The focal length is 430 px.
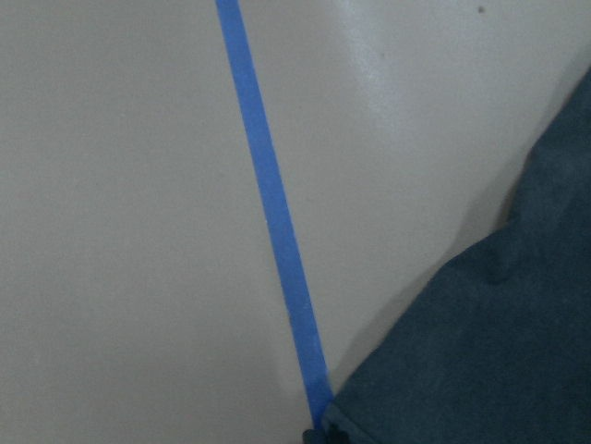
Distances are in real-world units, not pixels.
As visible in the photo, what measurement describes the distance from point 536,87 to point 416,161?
0.073m

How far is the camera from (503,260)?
177mm

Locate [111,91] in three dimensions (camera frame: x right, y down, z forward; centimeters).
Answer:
(-7.7, -5.6, 17.9)

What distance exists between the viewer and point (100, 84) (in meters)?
0.180

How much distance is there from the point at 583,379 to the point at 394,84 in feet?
0.477

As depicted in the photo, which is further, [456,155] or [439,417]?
[456,155]

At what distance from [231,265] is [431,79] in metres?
0.124

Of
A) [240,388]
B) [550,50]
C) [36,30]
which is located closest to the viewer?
[240,388]

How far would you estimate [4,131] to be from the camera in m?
0.171

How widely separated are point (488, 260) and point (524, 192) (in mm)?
34

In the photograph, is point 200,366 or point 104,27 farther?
point 104,27

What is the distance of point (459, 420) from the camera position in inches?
6.45

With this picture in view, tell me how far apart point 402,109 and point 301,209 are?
6.6 cm

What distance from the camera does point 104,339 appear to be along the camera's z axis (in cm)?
15.9

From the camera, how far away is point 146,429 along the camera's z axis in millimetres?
155

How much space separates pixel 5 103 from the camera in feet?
0.570

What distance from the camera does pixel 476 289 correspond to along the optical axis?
0.174 m

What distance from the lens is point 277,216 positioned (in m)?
0.176

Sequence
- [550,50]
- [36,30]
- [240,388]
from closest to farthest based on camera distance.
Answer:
[240,388] < [36,30] < [550,50]

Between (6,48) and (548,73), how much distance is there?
24.4cm

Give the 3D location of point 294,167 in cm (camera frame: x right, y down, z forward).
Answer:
(-0.1, -2.4, 18.1)

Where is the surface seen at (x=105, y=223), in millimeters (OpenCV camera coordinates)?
(-74, 0, 168)

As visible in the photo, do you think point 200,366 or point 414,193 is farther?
point 414,193
